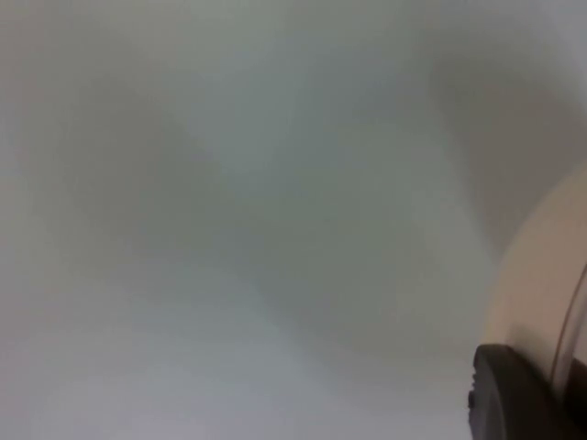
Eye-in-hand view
If I'm looking through this camera, how far away is the point at (272, 384)?
9.2 in
What depth would a depth sensor at the camera report for the point at (111, 183)?
8.7 in
From this vantage point, how far off is the point at (459, 212)?
9.0 in
What's the camera's distance to the point at (454, 378)?
9.4 in
Depth of the point at (125, 357) from the viewer?
9.1 in
Where along the depth axis is the point at (389, 201), counting from the camera?
9.0 in
Is the separation between the point at (382, 16) and the camera under 10 in?
Yes
